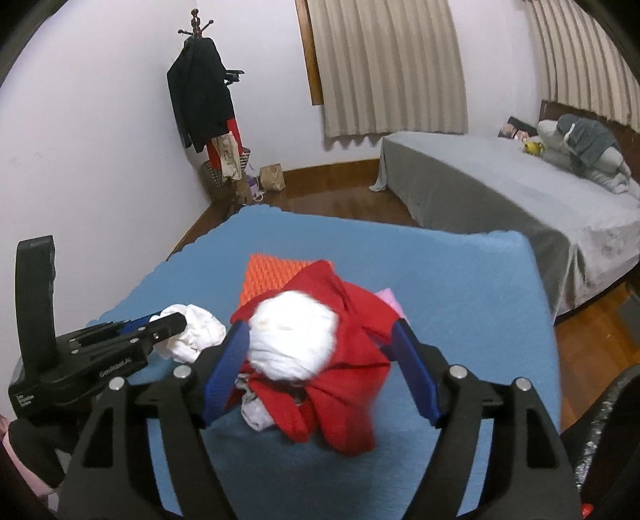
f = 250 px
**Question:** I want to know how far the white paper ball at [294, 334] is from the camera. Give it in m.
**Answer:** 0.133 m

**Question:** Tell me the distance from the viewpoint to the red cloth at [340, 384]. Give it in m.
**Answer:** 0.132 m

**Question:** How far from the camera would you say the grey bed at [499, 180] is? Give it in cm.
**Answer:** 69.4 cm

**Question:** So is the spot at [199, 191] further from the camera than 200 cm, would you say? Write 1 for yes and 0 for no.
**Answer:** 0

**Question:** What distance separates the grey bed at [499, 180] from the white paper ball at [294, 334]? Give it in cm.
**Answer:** 94.5 cm

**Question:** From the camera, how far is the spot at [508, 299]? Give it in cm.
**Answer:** 21.6 cm

